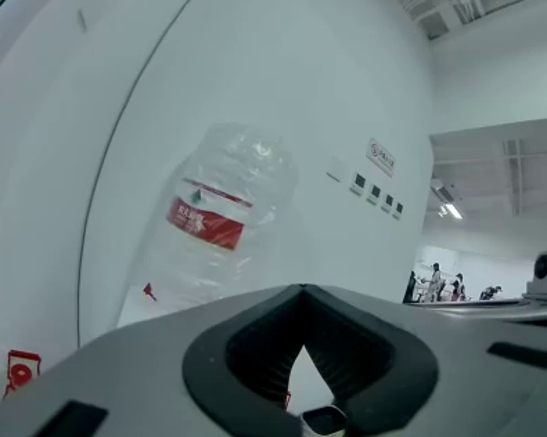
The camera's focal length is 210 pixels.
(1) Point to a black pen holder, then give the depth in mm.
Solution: Not found
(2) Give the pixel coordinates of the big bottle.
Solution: (225, 216)
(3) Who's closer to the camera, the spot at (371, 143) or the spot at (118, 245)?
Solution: The spot at (118, 245)
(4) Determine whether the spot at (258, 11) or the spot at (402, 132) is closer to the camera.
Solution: The spot at (258, 11)
